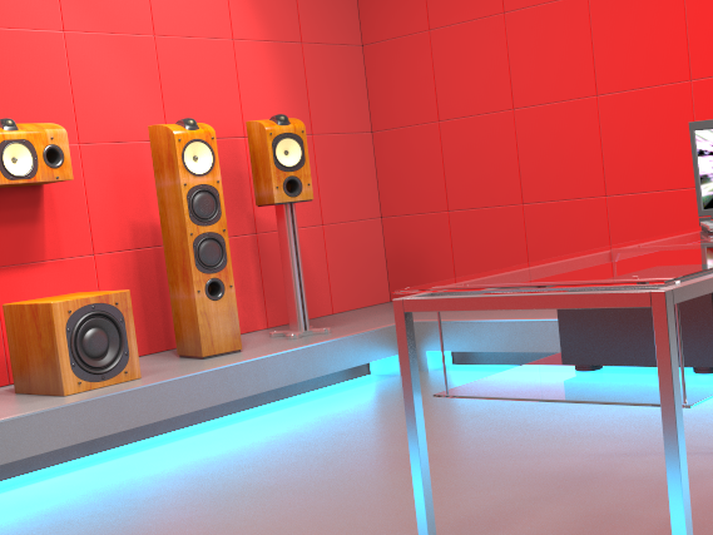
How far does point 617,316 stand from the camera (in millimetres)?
2090

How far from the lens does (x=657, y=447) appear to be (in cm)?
341

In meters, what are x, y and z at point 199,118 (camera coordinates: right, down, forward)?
(-0.78, -0.74, 5.57)

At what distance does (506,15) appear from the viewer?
581cm

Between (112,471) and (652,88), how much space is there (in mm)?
3084

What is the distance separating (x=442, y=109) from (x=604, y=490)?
11.4 ft

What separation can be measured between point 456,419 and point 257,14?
2.70 meters

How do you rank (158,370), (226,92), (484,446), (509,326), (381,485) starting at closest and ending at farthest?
(381,485)
(484,446)
(158,370)
(509,326)
(226,92)

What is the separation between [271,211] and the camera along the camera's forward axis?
590 cm

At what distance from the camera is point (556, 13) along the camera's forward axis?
561 cm

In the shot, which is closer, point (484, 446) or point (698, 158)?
point (698, 158)

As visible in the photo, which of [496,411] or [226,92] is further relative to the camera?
[226,92]

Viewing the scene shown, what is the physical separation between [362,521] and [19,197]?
254 centimetres

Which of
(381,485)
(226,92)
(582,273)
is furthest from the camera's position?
(226,92)

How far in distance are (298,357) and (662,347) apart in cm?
330

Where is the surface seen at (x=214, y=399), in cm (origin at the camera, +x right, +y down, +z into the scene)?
(-58, 54, 454)

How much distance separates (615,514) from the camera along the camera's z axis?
279cm

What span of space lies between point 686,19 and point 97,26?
107 inches

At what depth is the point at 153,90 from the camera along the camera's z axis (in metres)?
5.37

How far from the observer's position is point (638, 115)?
5374 millimetres

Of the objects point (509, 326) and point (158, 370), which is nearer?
point (158, 370)

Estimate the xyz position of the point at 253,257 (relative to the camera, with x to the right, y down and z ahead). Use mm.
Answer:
(-532, -51, 5795)

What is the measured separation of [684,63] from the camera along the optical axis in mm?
5181
